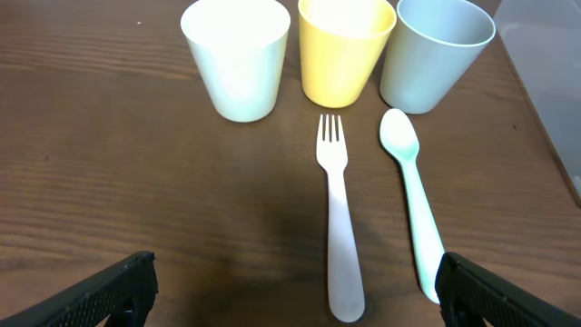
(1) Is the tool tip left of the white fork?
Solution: Yes
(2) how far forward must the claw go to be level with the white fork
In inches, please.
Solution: 2.8
